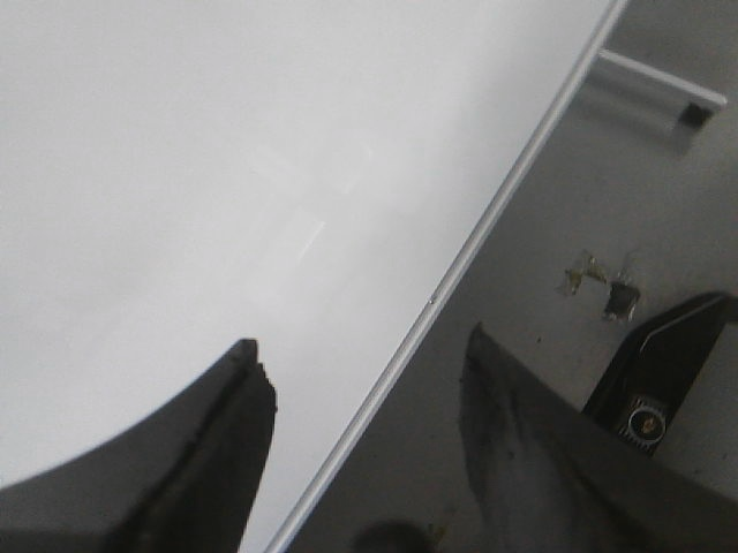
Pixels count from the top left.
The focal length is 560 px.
How much farther from the viewer is point [298, 32] than point [251, 366]?
A) 75.1 centimetres
B) 40.3 centimetres
C) 21.6 centimetres
C
From the camera, how far is point [227, 491]?
A) 5.4 centimetres
B) 16.4 centimetres
C) 3.1 centimetres
D) 9.4 centimetres
D
I need the actual distance from point [620, 460] to point [251, 366], not the on-screen one.
A) 6.5 centimetres
B) 3.4 centimetres
C) 12.5 centimetres
D) 1.7 centimetres
A
What's nearer the camera in this picture, point [43, 452] or point [653, 176]?
A) point [43, 452]
B) point [653, 176]
A
Camera distance of point [612, 68]?
A) 213.3 centimetres
B) 370.8 centimetres
C) 122.7 centimetres
C
What's the distance between point [653, 176] and point [612, 68]?
A) 25.9 centimetres
B) 38.9 centimetres
C) 58.3 centimetres
A
need distance point [43, 452] to point [298, 32]
A) 26.9 centimetres
B) 54.1 centimetres
C) 13.4 centimetres
D) 108.5 centimetres
A
What distance separates point [620, 460] from the camera?
A) 7.5 centimetres
B) 36.3 centimetres
C) 16.5 centimetres
A
